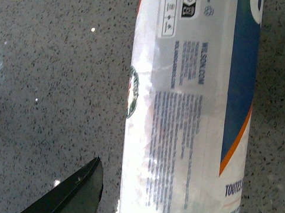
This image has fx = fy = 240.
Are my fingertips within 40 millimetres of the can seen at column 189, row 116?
Yes.
